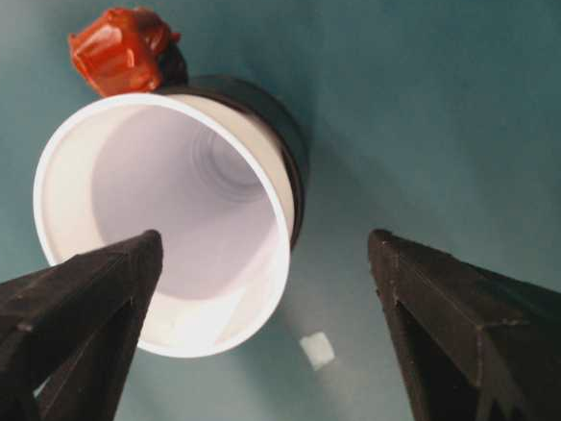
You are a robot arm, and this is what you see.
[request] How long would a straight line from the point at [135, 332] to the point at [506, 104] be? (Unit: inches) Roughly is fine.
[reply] 7
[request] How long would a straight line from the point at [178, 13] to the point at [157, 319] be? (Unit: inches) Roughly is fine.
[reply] 5
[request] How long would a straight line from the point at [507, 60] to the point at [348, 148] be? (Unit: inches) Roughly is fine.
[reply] 3
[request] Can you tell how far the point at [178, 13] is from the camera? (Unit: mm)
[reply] 241
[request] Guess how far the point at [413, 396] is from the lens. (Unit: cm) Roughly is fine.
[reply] 10
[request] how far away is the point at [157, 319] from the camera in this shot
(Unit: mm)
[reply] 195
